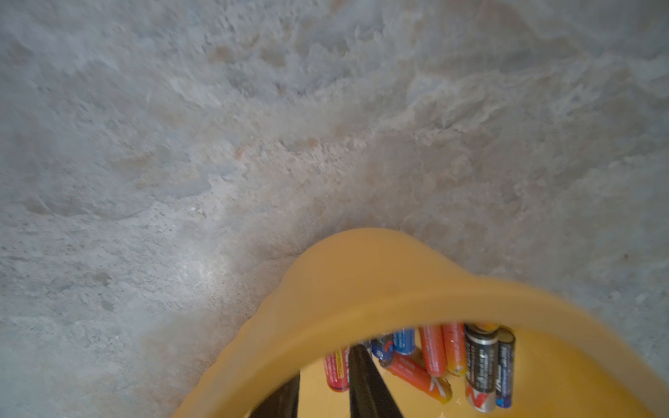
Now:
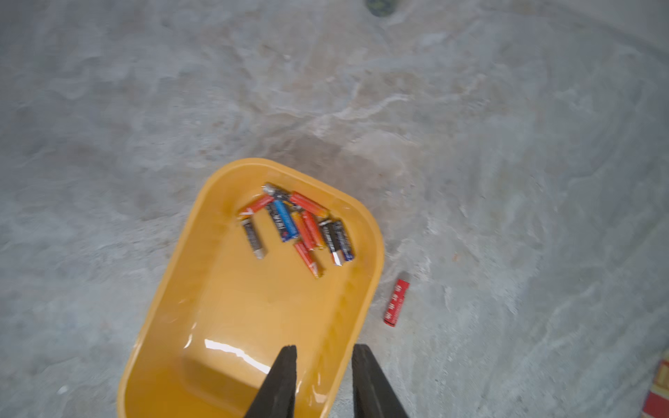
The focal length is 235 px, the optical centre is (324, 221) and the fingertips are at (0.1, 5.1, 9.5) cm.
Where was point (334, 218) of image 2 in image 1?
[504, 337]
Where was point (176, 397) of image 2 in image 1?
out of view
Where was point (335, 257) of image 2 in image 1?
[480, 399]
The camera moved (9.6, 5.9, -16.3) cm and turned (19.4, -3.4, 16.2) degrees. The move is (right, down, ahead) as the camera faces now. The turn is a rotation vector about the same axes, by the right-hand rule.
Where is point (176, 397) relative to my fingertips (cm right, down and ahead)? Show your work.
Same point in image 1: out of view, so can't triangulate
Depth ≈ 24.5 cm
Right of the camera ≈ -15.4 cm
Down from the camera ≈ 17.1 cm
From the fingertips = (right, down, depth) - fingertips = (-15.4, 17.1, 24.5) - (0.1, 5.1, 9.5) = (-15.5, 12.0, 15.0) cm
Is that point where the fingertips would close? no
